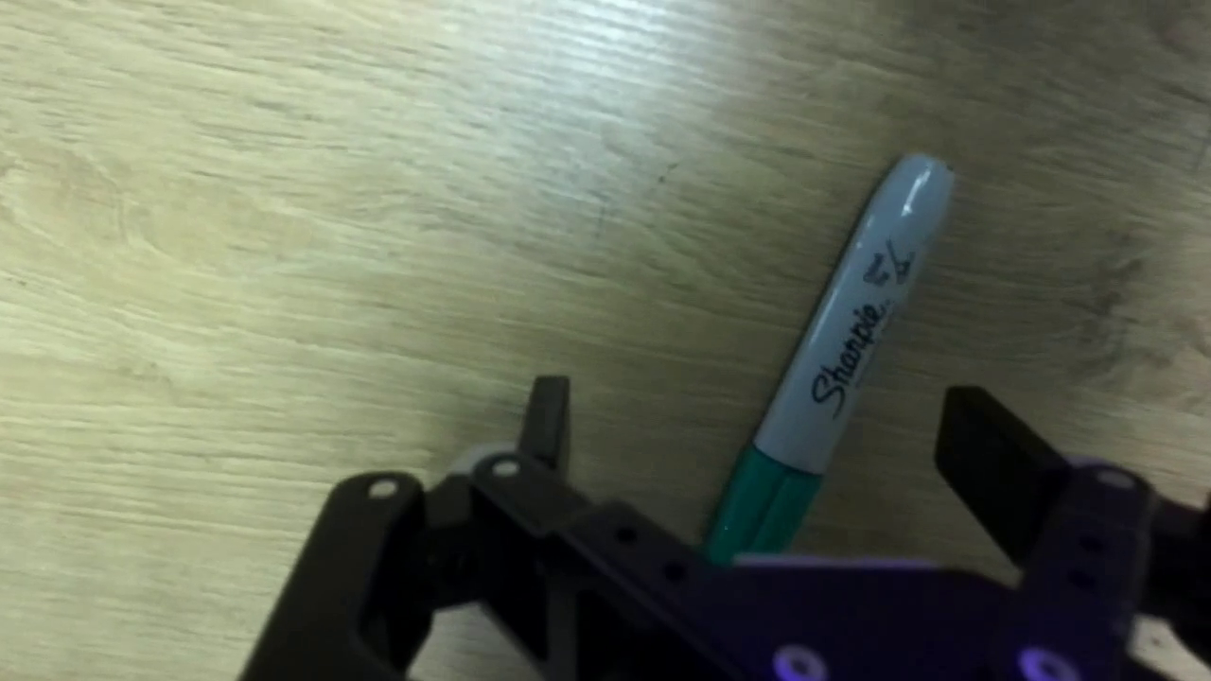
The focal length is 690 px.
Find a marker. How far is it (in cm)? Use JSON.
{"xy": [771, 490], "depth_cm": 19.6}
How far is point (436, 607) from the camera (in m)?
0.115
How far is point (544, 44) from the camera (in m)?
0.179
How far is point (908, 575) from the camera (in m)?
0.094
